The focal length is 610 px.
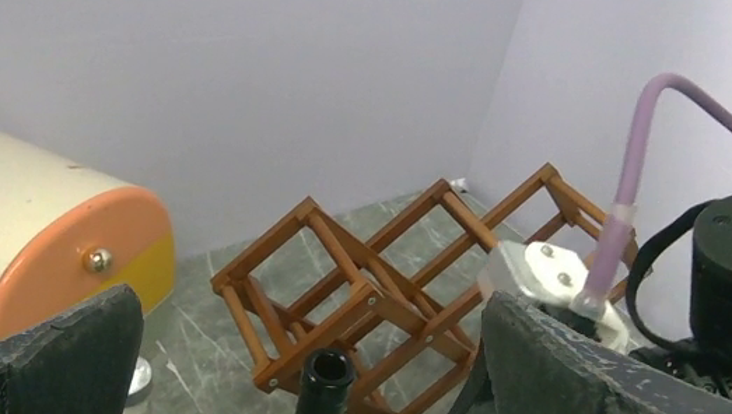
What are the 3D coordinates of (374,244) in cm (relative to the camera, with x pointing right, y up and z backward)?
(0.8, -3.9, -63.2)

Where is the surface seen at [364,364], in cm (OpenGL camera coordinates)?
(-0.2, -18.7, -71.4)

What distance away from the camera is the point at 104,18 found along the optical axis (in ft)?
1.947

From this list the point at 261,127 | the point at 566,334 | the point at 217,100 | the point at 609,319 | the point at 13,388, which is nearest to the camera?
the point at 13,388

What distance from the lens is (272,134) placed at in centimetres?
80.6

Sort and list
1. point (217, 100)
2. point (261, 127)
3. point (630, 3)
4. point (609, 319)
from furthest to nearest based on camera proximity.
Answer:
point (630, 3) → point (261, 127) → point (217, 100) → point (609, 319)

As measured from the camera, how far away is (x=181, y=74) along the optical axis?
0.678 meters

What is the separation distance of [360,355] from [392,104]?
39.0cm

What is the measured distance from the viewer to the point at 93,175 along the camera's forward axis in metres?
0.518

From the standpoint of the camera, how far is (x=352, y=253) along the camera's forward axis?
23.94 inches

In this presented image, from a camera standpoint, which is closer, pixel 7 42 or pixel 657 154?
pixel 7 42

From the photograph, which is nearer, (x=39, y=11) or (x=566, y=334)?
(x=566, y=334)

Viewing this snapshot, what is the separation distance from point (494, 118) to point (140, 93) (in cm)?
62.8

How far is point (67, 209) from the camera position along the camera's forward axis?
1.496ft

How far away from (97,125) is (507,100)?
0.668 m

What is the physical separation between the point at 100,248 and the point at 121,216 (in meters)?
0.033

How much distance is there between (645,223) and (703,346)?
0.668 meters

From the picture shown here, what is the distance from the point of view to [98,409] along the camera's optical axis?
0.118 m

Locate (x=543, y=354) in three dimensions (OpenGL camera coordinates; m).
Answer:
(0.031, -0.026, -0.107)

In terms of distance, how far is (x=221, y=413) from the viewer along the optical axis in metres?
0.623

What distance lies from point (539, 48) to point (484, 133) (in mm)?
181

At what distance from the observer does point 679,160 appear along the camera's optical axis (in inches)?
33.15

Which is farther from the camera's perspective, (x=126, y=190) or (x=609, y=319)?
(x=126, y=190)
